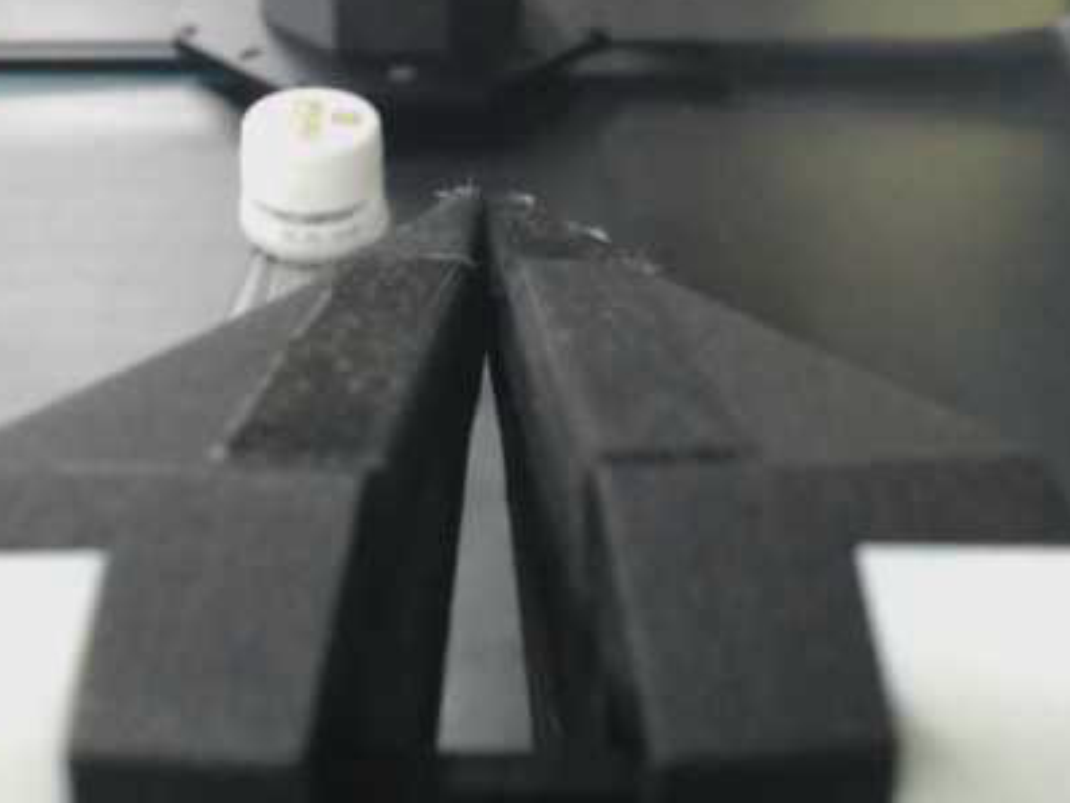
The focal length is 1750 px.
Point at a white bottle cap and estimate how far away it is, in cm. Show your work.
Location: (311, 208)
Endpoints: (313, 90), (313, 262)
Span in the image = 262 - 90 = 172 px
True span ≈ 3.7 cm
Depth = focal length · true span / span in the image = 1750 · 3.7 / 172 = 37.6 cm
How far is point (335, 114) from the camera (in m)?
0.373
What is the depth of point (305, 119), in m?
0.368
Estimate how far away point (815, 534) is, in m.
0.080
